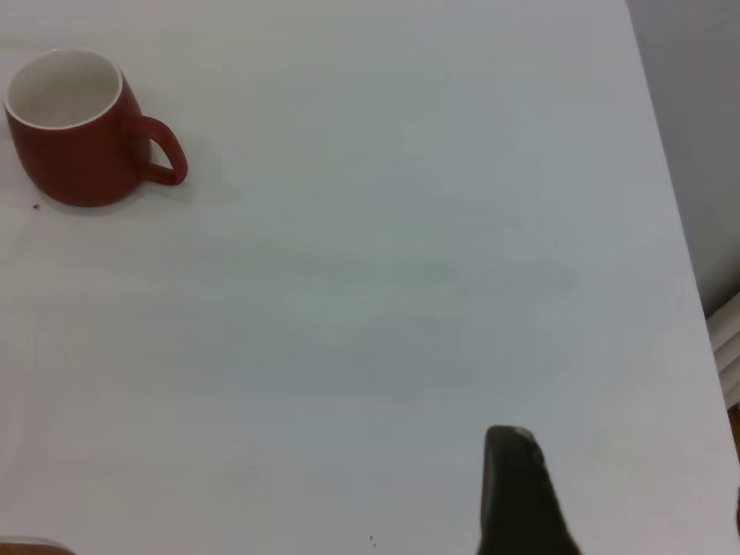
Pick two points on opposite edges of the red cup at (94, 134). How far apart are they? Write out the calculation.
Actual size ~ 11.0 cm
Edge pixels: (70, 50), (114, 201)
Size in pixels = sqrt((114 - 70)**2 + (201 - 50)**2) = 157 px
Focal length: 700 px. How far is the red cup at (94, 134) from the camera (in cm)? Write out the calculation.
Depth = focal length * actual size / size in pixels = 700 * 11.0 / 157 = 49.0 cm
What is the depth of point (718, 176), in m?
0.951
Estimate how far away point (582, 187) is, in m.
0.591
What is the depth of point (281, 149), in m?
0.590
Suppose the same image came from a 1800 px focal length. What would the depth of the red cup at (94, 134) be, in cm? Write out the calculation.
Depth = focal length * actual size / size in pixels = 1800 * 11.0 / 157 = 126.1 cm
